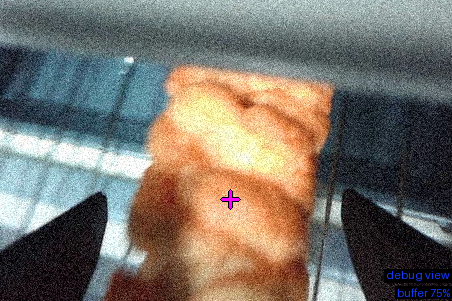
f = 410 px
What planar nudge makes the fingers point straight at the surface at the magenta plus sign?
The move is 1 mm right and 12 mm up.
